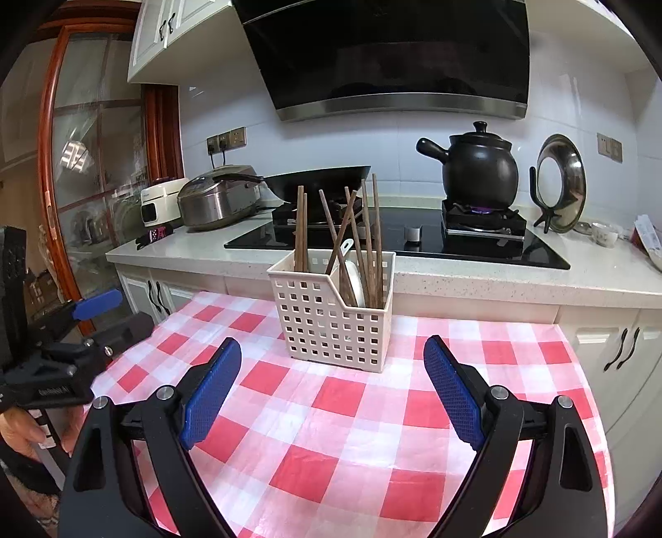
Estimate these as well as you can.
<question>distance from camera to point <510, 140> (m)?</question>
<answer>0.671</answer>
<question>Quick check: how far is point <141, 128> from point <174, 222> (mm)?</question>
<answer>713</answer>
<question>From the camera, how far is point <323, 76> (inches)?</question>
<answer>26.0</answer>
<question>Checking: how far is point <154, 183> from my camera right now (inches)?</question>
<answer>36.5</answer>
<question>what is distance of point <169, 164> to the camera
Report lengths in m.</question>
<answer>1.144</answer>
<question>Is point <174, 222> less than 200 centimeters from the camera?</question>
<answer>yes</answer>
